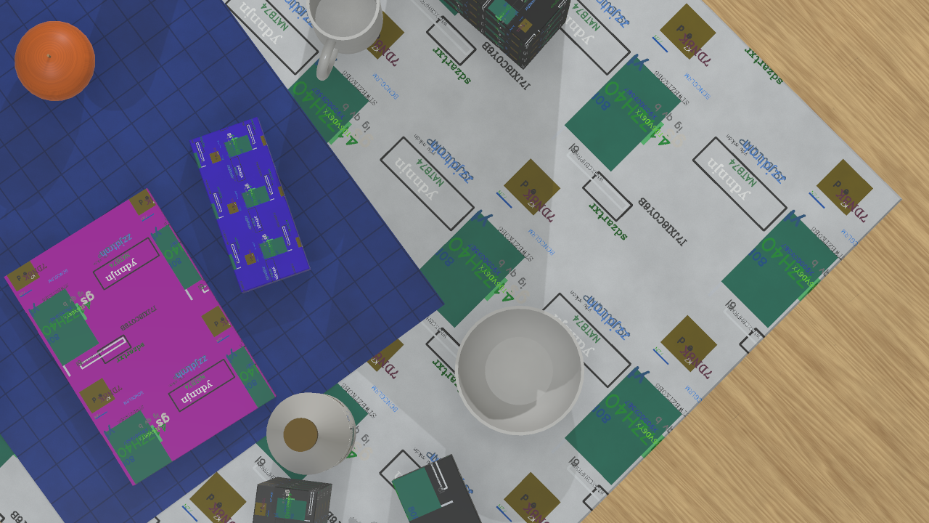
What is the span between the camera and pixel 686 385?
2918 millimetres

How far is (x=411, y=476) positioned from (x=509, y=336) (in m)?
0.18

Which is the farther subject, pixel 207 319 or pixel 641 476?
pixel 641 476

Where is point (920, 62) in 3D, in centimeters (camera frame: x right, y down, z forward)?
(57.8, -25.1, 373.9)

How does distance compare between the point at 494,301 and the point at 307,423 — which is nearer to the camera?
the point at 307,423

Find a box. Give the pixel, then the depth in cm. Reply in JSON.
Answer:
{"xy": [250, 205], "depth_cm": 290.1}

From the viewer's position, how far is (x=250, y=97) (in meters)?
2.93

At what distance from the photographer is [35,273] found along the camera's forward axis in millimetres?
2911

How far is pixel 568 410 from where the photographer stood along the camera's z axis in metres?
2.88

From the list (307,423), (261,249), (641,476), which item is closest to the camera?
(307,423)

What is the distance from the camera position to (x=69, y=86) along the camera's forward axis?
9.434 feet

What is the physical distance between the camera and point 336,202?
2927mm

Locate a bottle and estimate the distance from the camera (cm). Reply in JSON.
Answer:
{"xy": [310, 433], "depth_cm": 261.5}

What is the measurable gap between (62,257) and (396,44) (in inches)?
15.41

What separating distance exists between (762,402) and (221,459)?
1012 mm

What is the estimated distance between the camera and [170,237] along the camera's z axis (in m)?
2.91

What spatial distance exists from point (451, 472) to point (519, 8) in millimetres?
452

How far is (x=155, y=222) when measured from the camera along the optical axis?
2913 millimetres

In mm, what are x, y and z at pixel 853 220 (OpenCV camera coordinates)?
(385, -41, 2926)
